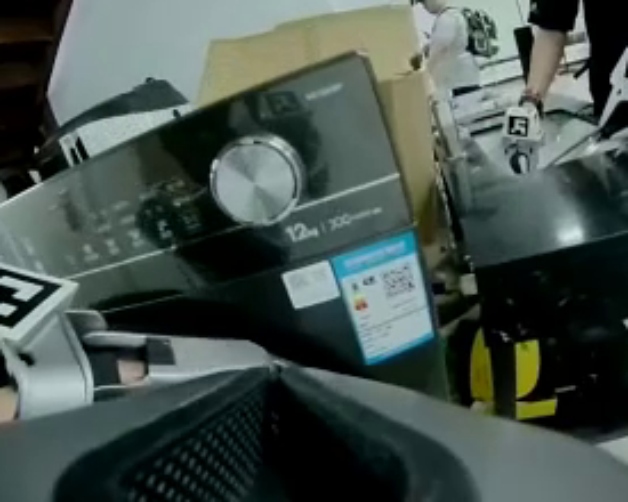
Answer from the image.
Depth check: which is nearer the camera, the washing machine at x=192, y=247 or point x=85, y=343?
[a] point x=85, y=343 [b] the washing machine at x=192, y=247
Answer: a
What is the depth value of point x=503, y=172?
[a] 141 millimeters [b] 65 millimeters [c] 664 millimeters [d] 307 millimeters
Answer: c
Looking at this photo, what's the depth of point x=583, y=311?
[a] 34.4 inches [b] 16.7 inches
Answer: b
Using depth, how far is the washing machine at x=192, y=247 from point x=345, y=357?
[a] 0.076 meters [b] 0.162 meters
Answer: b
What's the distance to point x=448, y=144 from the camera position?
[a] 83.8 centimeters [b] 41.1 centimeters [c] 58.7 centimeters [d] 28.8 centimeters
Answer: a
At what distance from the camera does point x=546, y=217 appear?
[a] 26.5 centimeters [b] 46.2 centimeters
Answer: b
